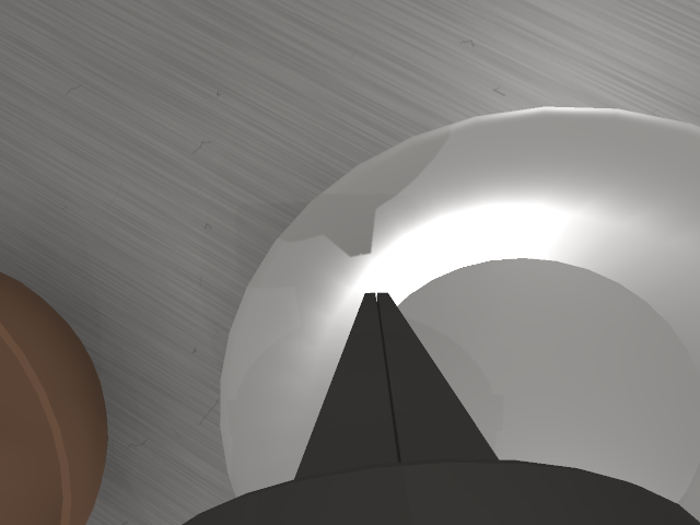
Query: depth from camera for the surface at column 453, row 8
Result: 12.9 centimetres
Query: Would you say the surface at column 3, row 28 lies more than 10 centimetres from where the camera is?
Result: yes
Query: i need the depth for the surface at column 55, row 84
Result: 16.0 centimetres
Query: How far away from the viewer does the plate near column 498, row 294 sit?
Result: 13.6 centimetres
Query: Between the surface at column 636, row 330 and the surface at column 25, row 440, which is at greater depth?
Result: the surface at column 25, row 440
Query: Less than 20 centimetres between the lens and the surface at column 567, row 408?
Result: yes
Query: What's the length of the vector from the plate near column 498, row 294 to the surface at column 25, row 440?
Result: 20.5 centimetres
